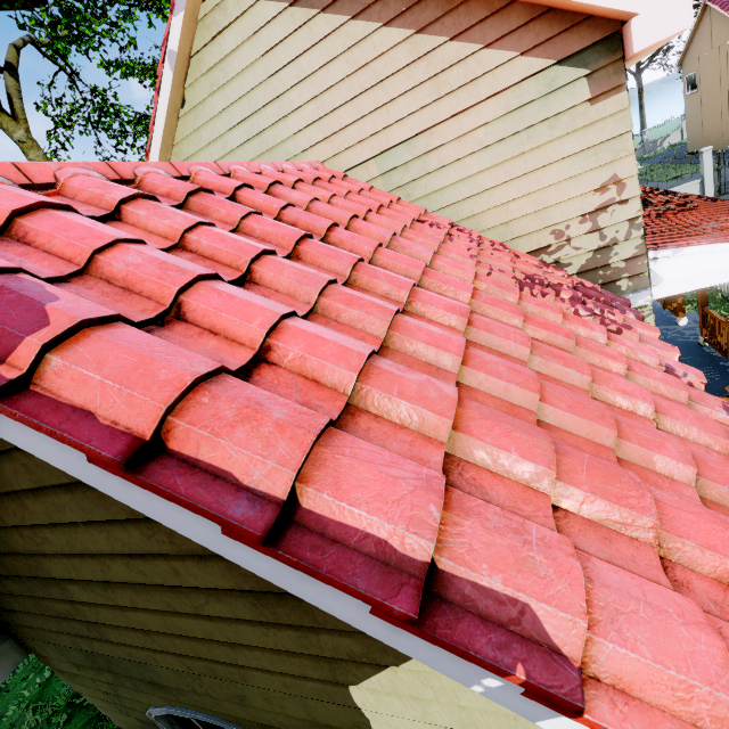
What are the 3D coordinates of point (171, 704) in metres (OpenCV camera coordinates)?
(-1.65, 2.91, 3.12)

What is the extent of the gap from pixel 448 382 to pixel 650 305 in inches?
194

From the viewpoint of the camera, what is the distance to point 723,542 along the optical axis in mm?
1404

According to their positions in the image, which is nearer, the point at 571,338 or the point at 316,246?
the point at 316,246

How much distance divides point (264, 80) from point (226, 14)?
871mm

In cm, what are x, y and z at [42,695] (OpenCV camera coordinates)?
(-636, 654, 721)

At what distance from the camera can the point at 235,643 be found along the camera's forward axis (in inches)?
83.6

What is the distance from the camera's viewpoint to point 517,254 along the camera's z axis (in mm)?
4953

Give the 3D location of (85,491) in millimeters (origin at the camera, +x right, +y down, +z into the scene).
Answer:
(-1350, 616, 1767)

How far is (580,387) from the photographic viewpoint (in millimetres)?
2277

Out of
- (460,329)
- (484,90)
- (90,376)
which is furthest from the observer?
(484,90)

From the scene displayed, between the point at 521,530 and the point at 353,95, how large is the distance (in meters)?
5.65

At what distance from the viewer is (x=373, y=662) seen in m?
1.70

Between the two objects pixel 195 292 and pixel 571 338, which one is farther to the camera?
pixel 571 338

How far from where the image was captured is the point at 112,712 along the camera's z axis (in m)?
4.06

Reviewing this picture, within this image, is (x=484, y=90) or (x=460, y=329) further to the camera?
(x=484, y=90)

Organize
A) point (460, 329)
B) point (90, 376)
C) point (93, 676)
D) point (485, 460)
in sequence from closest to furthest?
point (90, 376) → point (485, 460) → point (460, 329) → point (93, 676)

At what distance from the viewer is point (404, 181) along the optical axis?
5234 millimetres

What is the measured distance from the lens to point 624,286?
505cm

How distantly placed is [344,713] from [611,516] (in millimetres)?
1895

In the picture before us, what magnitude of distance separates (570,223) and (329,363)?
4874mm

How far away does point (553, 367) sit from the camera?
2.32m

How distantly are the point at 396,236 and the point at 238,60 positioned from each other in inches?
160
